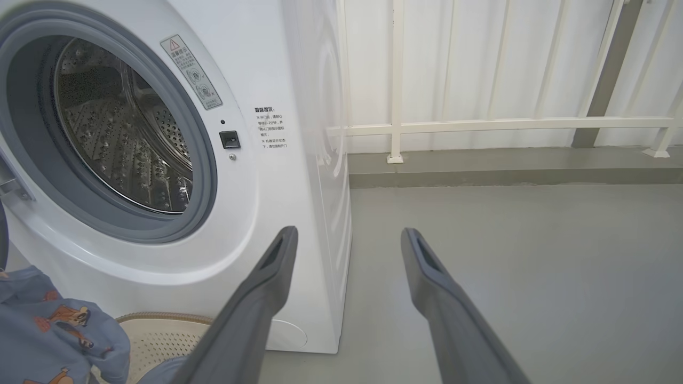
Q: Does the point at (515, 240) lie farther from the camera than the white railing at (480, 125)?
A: No
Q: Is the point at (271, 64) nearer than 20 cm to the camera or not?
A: No
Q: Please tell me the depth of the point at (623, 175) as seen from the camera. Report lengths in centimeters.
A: 96.8 cm
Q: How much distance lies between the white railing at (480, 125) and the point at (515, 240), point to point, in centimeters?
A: 48.6 cm
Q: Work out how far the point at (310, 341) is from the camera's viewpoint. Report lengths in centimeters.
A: 48.3 cm
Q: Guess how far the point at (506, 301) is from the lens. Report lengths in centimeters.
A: 59.9 cm
